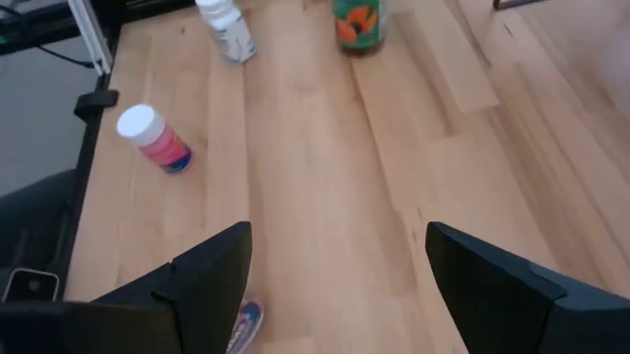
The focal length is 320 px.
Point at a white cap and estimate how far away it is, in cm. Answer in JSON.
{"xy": [141, 124], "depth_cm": 29.3}
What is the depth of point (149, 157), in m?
0.321
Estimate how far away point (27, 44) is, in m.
0.513
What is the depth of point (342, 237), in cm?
29.1
